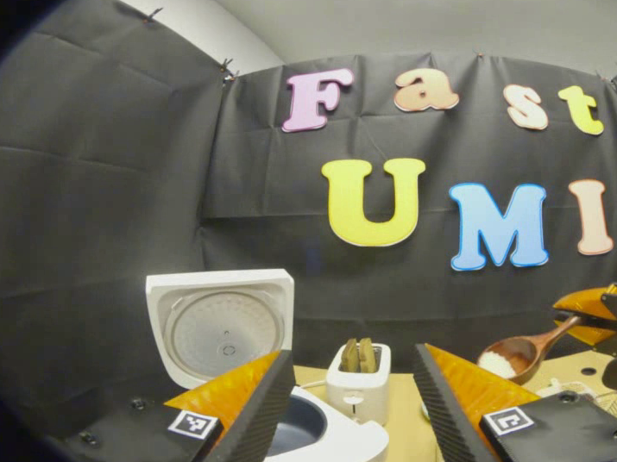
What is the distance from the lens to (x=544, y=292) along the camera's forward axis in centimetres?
64.2

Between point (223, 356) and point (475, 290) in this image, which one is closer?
point (223, 356)

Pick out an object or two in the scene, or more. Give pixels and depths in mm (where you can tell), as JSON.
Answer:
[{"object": "toaster", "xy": [358, 379], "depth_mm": 499}, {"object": "rice cooker", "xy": [305, 452]}]

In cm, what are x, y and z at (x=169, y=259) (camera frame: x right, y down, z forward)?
(-53.4, 11.8, 95.1)

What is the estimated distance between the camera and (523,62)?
700 millimetres

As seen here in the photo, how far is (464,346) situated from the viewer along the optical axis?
0.746m

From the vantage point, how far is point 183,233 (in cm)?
101.8

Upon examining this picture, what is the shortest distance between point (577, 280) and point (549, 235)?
229mm

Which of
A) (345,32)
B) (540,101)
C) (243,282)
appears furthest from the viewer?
(345,32)

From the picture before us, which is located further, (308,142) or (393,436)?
(308,142)

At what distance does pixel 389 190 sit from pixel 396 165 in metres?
0.103

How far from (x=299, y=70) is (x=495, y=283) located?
1.295 metres

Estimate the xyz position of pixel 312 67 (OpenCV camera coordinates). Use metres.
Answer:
(-0.011, -0.854, 1.063)

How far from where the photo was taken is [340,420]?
355 millimetres

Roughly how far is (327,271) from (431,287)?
1.173 feet

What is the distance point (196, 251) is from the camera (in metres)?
1.071

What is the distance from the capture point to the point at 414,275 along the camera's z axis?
0.835 metres

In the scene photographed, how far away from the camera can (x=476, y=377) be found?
0.092 m
